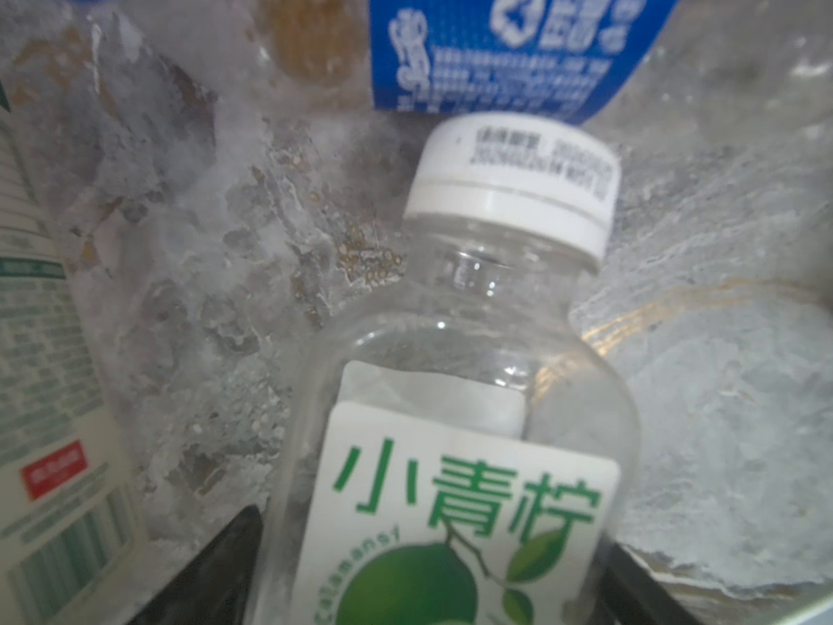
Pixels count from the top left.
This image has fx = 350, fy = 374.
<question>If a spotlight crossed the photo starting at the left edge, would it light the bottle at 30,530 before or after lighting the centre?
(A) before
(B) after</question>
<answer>(A) before</answer>
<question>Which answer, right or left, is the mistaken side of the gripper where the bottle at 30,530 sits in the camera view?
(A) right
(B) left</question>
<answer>(A) right</answer>
